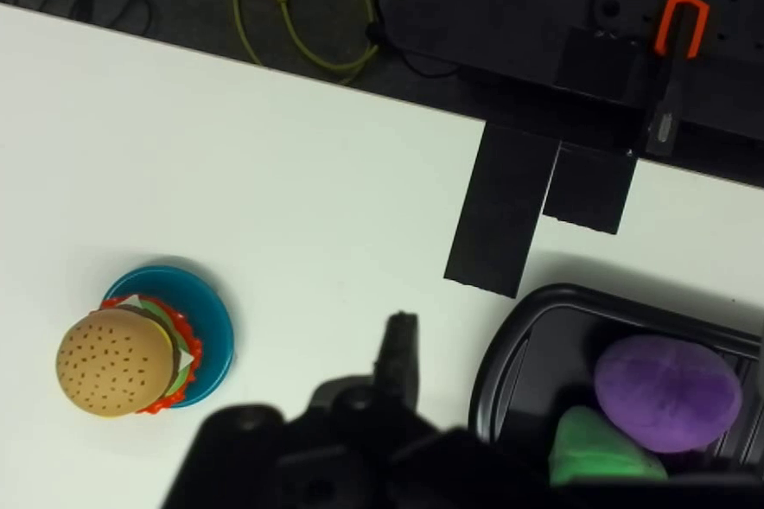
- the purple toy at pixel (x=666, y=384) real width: 0.08 m
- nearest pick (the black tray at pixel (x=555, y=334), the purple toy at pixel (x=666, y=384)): The purple toy
